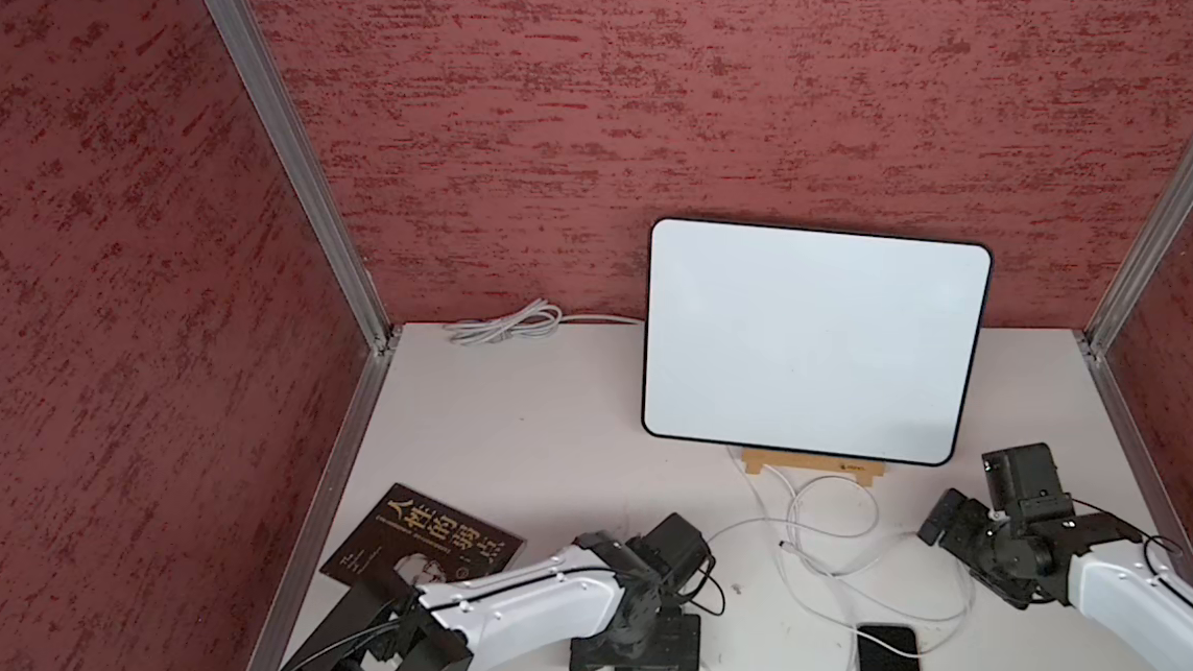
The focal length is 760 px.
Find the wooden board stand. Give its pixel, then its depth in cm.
(864, 470), 101.1 cm
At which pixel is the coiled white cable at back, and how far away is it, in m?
(467, 332), 1.195 m
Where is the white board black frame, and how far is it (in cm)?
(856, 344), 96.7 cm
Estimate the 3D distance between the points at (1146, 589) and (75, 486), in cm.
89.1
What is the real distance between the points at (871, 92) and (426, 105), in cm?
56.7
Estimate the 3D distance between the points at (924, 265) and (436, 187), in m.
0.67
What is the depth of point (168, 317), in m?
0.78
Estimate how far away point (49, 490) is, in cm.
64.5
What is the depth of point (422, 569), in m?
0.94
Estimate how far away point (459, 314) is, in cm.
123.9
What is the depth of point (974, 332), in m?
0.94
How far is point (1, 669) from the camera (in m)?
0.60
